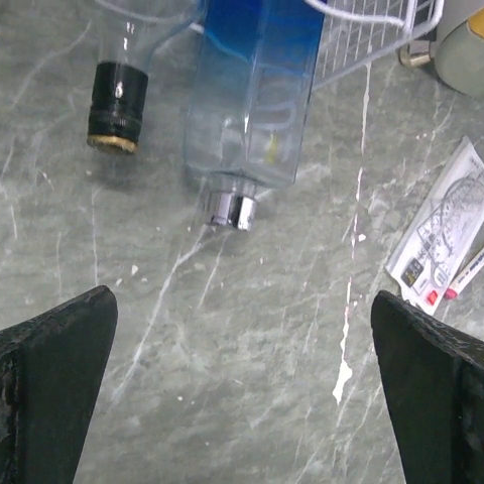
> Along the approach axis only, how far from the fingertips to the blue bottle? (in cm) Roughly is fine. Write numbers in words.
sixteen centimetres
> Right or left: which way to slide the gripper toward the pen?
right
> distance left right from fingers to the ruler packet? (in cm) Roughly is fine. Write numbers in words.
right nineteen centimetres
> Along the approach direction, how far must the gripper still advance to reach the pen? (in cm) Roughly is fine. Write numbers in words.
twenty centimetres
